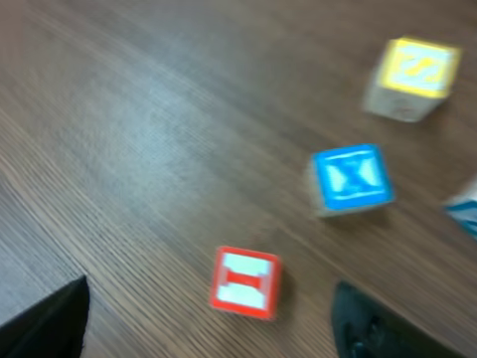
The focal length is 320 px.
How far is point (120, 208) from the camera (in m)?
0.204
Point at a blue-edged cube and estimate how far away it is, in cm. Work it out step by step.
Position in the image: (351, 187)
Endpoints: (344, 147), (355, 210)
Size in pixels = sqrt((355 - 344)^2 + (210 - 147)^2) = 64 px
Physical size ≈ 3.2 cm
Depth = focal length * physical size / size in pixels = 320 * 3.2 / 64 = 16.0 cm
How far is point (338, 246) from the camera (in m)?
0.179
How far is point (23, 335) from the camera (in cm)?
6.3
